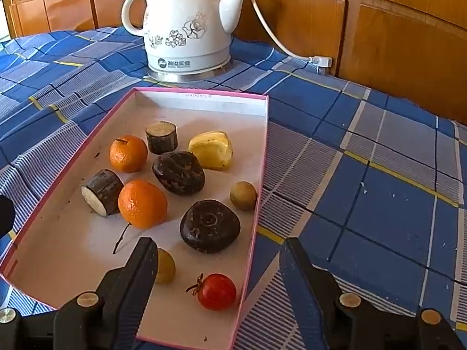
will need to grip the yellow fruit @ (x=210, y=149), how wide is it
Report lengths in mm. Roughly 46 millimeters.
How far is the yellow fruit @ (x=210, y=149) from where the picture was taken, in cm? Roughly 29.3 centimeters.
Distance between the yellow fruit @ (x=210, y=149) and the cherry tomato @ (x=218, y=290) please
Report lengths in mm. Roughly 151 millimeters.
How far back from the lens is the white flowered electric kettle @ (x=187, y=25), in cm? Roughly 40.8 centimeters.
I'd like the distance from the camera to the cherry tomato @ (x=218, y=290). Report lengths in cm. Roughly 17.9 centimeters.
